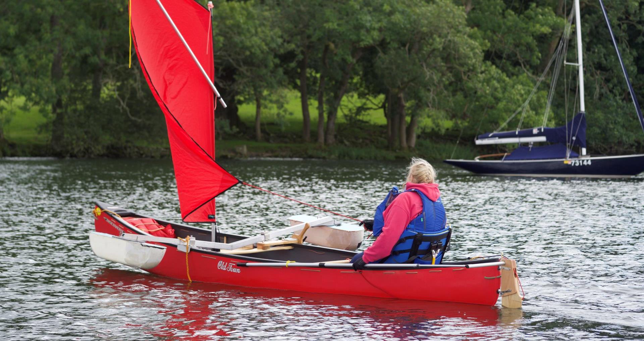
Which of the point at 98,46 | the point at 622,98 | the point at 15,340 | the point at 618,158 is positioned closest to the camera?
the point at 15,340

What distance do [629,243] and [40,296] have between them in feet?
42.7

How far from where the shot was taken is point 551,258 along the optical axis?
15992 millimetres

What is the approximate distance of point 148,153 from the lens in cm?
5306

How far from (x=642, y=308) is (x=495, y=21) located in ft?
156

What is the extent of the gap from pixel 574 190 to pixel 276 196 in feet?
43.2

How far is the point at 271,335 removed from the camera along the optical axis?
10.3 m

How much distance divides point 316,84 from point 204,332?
53771 millimetres

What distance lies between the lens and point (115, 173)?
38438 mm

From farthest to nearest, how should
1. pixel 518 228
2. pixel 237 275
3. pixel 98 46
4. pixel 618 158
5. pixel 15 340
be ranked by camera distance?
pixel 98 46
pixel 618 158
pixel 518 228
pixel 237 275
pixel 15 340

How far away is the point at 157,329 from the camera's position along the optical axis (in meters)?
10.6

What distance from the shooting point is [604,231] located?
1984 centimetres

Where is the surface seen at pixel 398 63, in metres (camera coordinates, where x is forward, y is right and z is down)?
(52.56, 5.36, -7.50)

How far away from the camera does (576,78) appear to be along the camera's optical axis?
58.0 meters

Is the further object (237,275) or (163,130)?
(163,130)

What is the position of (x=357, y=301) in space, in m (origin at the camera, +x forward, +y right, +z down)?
(12.08, 0.57, 2.12)

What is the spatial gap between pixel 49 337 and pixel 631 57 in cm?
5529

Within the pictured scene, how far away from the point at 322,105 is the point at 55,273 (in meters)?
43.8

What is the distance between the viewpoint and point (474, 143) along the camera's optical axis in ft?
199

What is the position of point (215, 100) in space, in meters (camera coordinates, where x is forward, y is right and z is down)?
(13.57, -1.94, -1.27)

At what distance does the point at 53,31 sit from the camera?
48.3 m

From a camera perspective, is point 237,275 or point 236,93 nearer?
point 237,275

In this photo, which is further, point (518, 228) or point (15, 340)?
point (518, 228)
